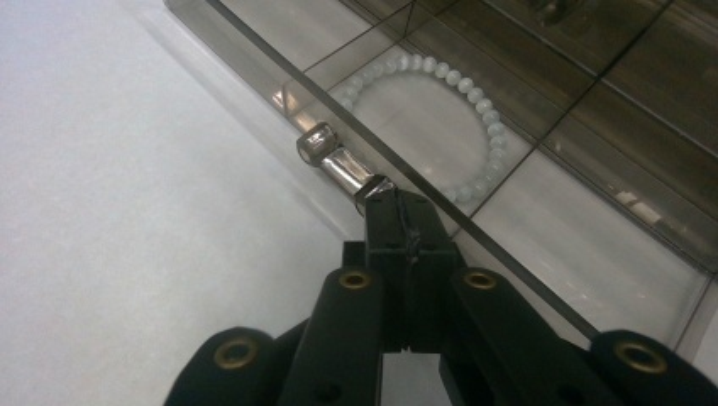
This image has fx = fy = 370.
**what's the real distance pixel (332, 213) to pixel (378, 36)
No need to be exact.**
9 cm

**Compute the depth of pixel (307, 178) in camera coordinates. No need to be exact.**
13 cm

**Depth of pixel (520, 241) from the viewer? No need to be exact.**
13 cm

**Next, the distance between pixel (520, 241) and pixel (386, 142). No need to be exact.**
6 cm

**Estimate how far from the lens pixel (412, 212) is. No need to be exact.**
9 cm

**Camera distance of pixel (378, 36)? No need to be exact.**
16 cm

